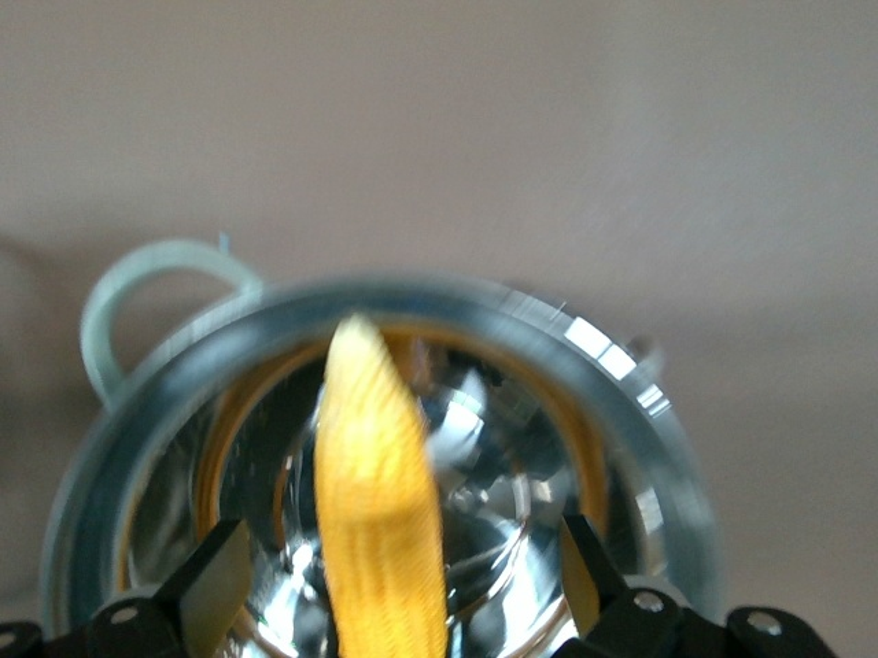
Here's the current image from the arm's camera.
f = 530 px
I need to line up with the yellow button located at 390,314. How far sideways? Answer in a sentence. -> This image doesn't seem to have a yellow button in it.
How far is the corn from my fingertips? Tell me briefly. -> 3.7 cm from the fingertips.
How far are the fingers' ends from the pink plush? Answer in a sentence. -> There isn't a pink plush in this view.
